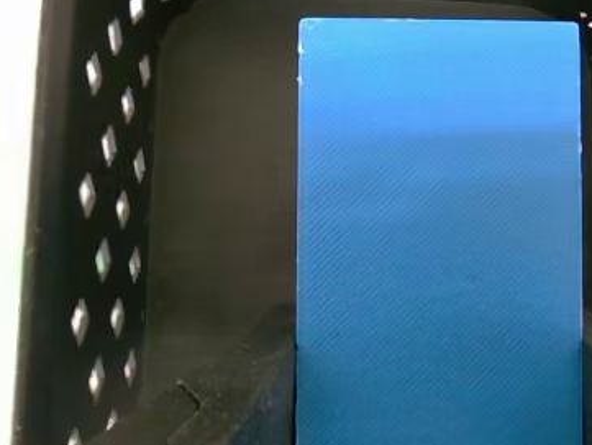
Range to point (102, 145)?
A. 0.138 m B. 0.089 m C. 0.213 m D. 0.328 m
A
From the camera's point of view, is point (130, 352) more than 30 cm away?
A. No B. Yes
A
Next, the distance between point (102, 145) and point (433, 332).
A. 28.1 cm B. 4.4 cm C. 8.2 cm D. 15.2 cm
C
